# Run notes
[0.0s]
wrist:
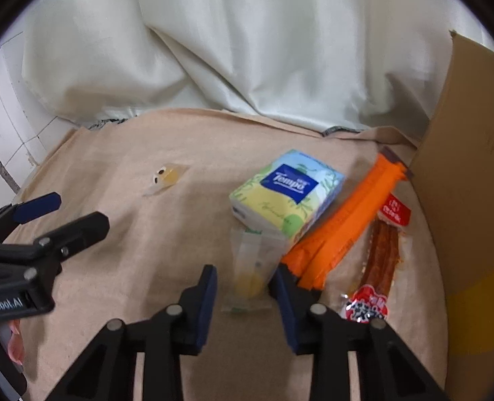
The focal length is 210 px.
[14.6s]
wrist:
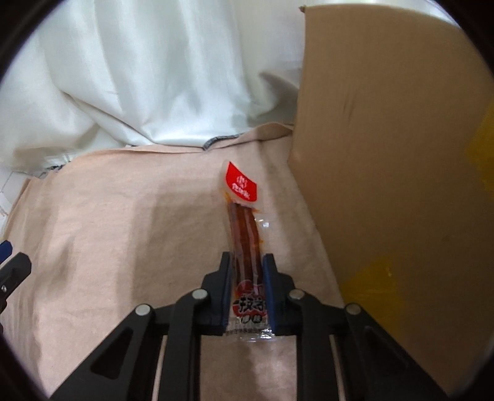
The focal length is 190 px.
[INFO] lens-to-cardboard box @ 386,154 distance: 6 centimetres.
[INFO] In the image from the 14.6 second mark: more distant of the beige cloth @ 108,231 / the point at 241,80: The point at 241,80.
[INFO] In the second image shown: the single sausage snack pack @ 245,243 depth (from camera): 12 centimetres.
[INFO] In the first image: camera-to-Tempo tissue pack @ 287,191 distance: 13 centimetres.
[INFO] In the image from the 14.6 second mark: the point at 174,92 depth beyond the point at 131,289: 8 centimetres.
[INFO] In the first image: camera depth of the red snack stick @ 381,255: 12 centimetres.
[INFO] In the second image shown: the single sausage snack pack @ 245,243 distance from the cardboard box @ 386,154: 10 centimetres.
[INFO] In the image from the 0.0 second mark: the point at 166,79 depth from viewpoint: 24 centimetres.
